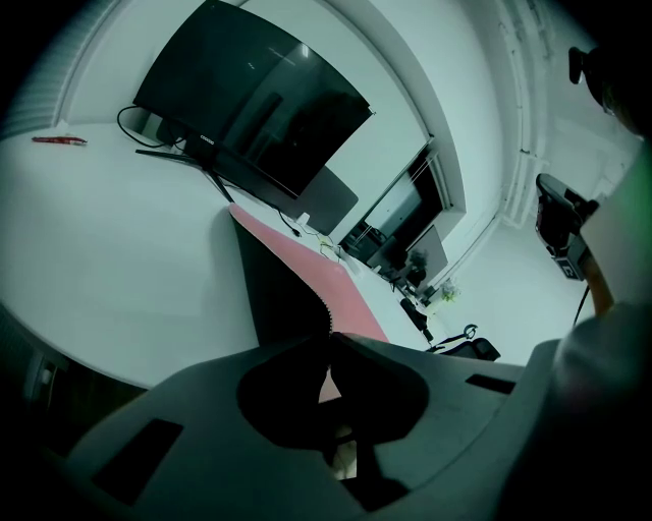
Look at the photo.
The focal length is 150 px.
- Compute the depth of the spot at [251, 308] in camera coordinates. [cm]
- 18.9 centimetres
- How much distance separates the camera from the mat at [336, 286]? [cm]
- 43.3 centimetres
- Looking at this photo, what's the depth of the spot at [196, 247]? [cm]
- 19.4 centimetres
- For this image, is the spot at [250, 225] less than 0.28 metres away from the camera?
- No
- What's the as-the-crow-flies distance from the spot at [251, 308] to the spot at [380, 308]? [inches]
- 19.7 inches
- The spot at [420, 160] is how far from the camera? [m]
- 1.000 metres
